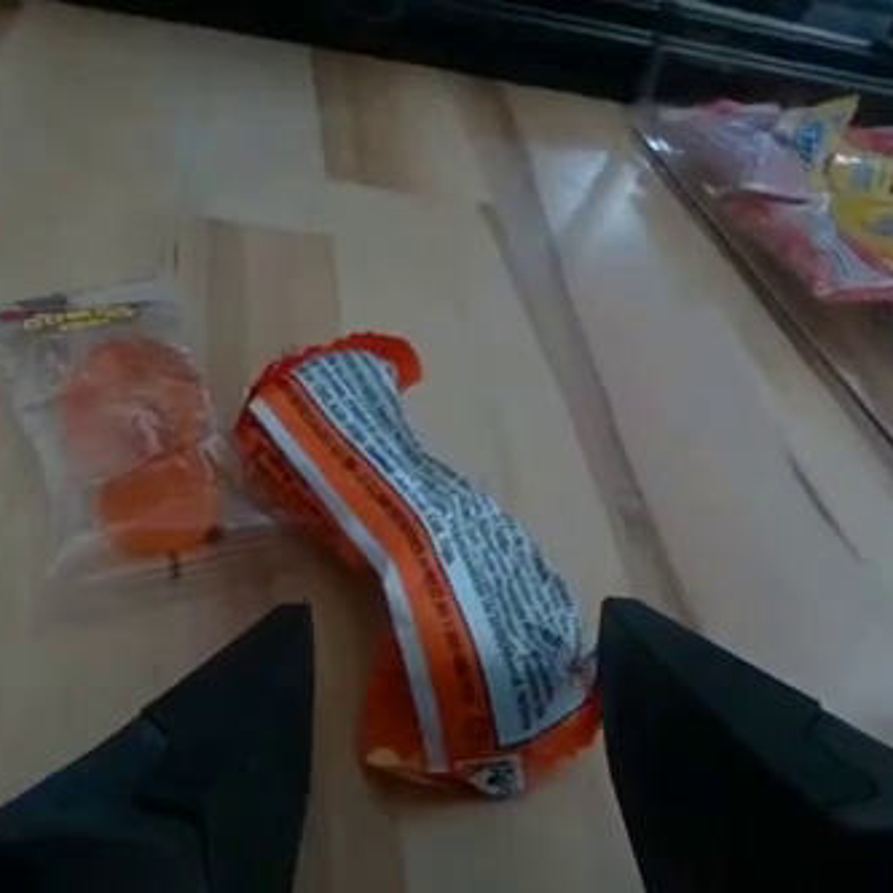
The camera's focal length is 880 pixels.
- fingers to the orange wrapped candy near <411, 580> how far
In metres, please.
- 0.008 m
